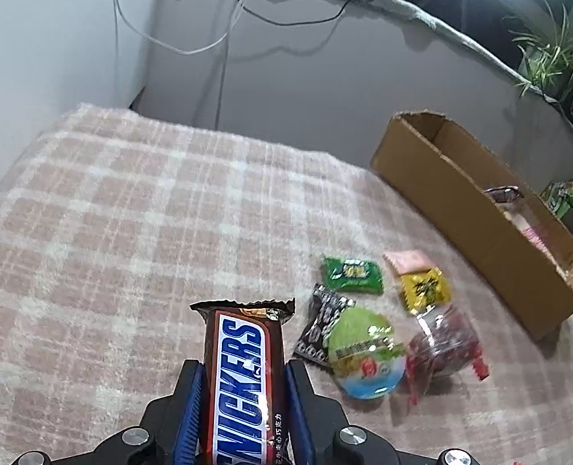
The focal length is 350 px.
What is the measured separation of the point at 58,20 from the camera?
0.703ft

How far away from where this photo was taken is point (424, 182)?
0.31 metres

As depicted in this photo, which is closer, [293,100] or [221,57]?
[221,57]

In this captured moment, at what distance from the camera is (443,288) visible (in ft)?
0.80

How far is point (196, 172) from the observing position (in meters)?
0.25

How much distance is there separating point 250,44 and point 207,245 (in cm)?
55.0

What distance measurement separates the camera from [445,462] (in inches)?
2.46

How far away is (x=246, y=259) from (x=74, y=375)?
0.12 m

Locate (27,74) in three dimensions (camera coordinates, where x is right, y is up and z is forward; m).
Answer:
(-0.193, 0.134, 0.197)

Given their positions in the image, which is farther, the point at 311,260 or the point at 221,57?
the point at 221,57

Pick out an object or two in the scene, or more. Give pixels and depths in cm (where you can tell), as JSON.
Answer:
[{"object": "black packet", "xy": [321, 326], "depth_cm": 18.4}, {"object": "round table", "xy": [80, 244], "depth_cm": 17.4}, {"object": "plant", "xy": [545, 50]}, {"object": "yellow packet", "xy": [424, 289], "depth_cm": 23.5}, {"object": "red clear-wrapped snack", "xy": [443, 342]}, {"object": "green-lidded jelly cup", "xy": [367, 357], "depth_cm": 16.7}]

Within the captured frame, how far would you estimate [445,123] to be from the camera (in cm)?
42.6

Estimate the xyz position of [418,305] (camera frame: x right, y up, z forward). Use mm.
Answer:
(92, -47, 226)

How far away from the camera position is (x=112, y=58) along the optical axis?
38.8cm

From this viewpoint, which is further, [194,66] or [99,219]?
[194,66]

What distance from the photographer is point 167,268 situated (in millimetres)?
185

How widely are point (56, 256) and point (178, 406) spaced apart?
0.425 ft

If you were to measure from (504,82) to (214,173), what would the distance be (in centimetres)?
76.7
